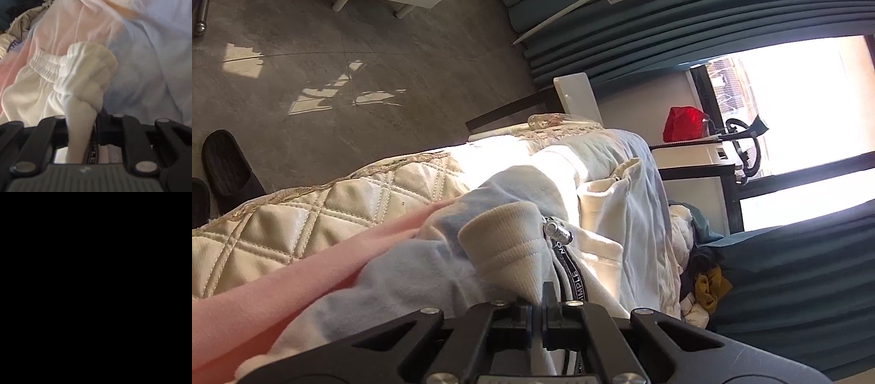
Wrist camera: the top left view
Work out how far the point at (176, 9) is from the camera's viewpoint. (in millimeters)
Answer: 237
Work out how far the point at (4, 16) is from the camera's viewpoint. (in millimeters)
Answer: 1426
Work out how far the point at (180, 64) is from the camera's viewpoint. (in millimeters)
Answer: 228
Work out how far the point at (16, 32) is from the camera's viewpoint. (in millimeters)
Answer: 1067
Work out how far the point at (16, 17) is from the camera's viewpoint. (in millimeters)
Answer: 1203
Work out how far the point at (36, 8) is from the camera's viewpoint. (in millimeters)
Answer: 1125
